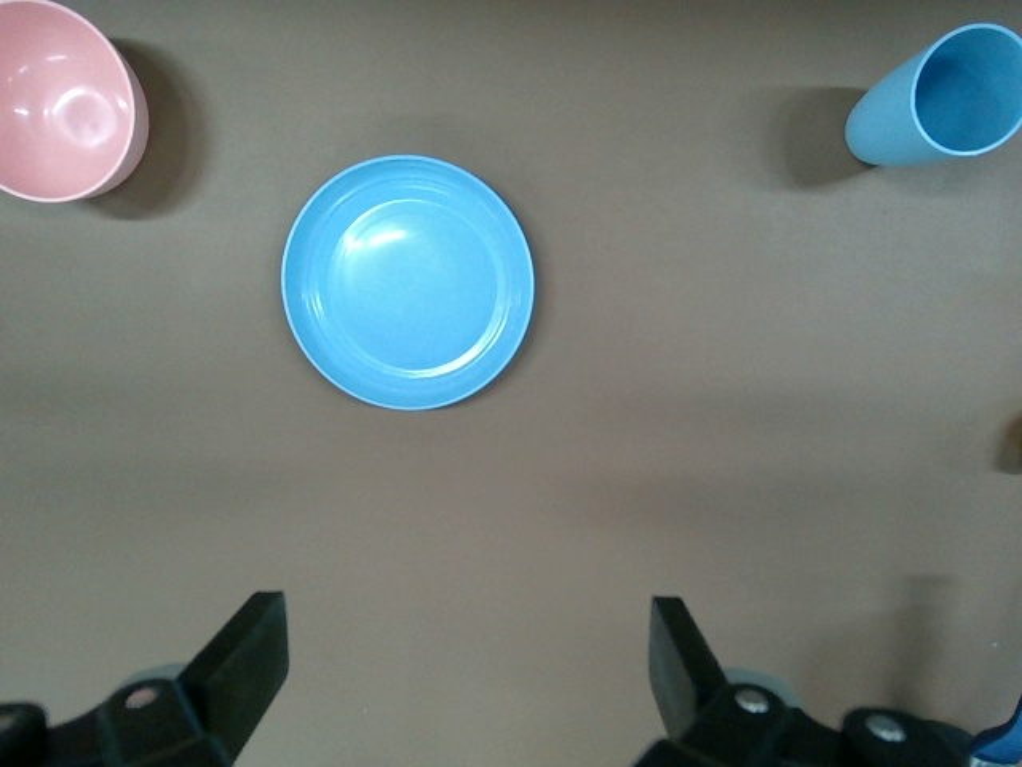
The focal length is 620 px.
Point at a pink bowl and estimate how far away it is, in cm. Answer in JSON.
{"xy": [72, 99], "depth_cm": 47.6}
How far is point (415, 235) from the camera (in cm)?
49.5
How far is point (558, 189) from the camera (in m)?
0.495
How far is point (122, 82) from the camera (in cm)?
45.9
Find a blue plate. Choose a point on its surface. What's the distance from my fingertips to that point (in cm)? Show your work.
Where the fingertips would meet: at (474, 611), depth ≈ 16.4 cm
Blue plate: at (406, 275), depth ≈ 50.1 cm
Ahead = object depth - fingertip depth = 50.1 - 16.4 = 33.7 cm
Right of the fingertips ≈ -7.7 cm
Down from the fingertips ≈ -14.9 cm
Straight-line distance = √(ahead² + right² + down²) = √(33.7² + (-7.7)² + (-14.9)²) = 37.6 cm
